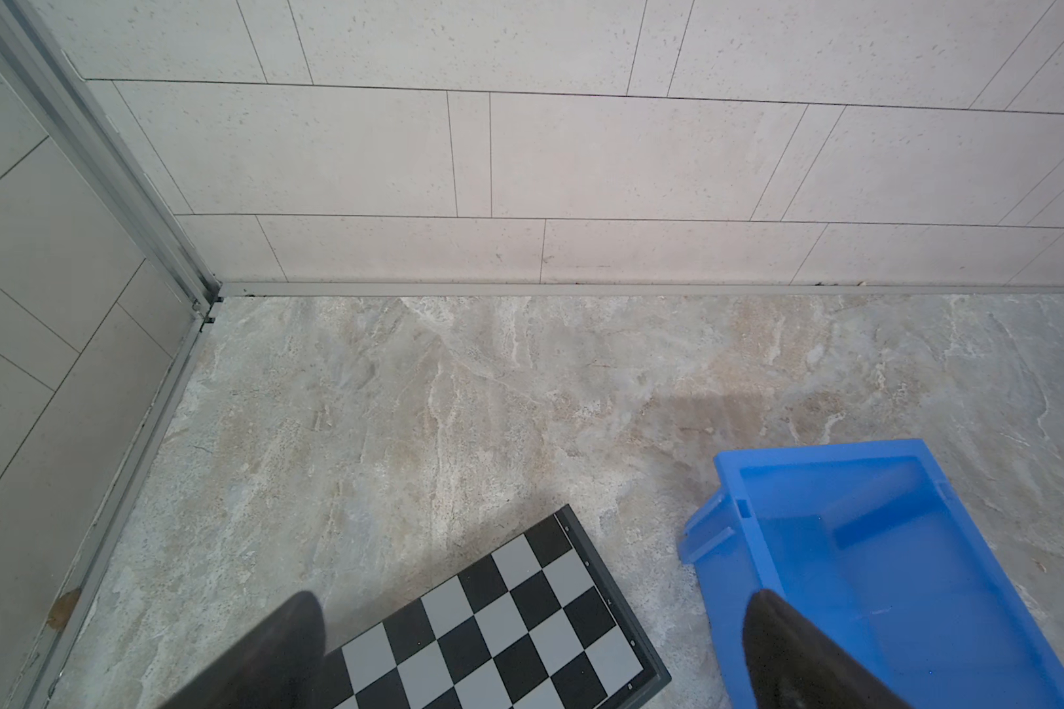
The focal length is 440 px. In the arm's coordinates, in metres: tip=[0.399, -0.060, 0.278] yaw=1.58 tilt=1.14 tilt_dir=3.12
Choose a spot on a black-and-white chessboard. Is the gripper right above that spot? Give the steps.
Black-and-white chessboard: at (520, 645)
Spot straight below the gripper: (518, 673)
Error right in the image ≈ 0.001 m
Error up in the image ≈ 0.014 m
Image right, in the arm's axes = (cos(yaw), sin(yaw)) = (cos(1.58), sin(1.58)) = (-0.009, 1.000)
Image up, in the arm's axes = (-sin(yaw), cos(yaw)) = (-1.000, -0.009)
Move = error right × image right + error up × image up = 0.001 × (-0.009, 1.000) + 0.014 × (-1.000, -0.009) = (-0.014, 0.001) m
Goal = tip + move = (0.399, -0.060) + (-0.014, 0.001) = (0.385, -0.059) m
Distance to move = √((-0.014)² + 0.001²) = 0.014 m
Lined up (within 0.02 m)? 0.014 < 0.02, so yes
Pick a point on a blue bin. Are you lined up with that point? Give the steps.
Blue bin: at (843, 526)
Spot straight below the gripper: (518, 673)
Error right in the image ≈ 0.269 m
Error up in the image ≈ 0.097 m
Image right, in the arm's axes = (cos(yaw), sin(yaw)) = (cos(1.58), sin(1.58)) = (-0.009, 1.000)
Image up, in the arm's axes = (-sin(yaw), cos(yaw)) = (-1.000, -0.009)
Move = error right × image right + error up × image up = 0.269 × (-0.009, 1.000) + 0.097 × (-1.000, -0.009) = (-0.099, 0.268) m
Goal = tip + move = (0.399, -0.060) + (-0.099, 0.268) = (0.300, 0.208) m
Distance to move = √((-0.099)² + 0.268²) = 0.286 m
Lined up (within 0.02 m)? 0.286 ≥ 0.02, so no
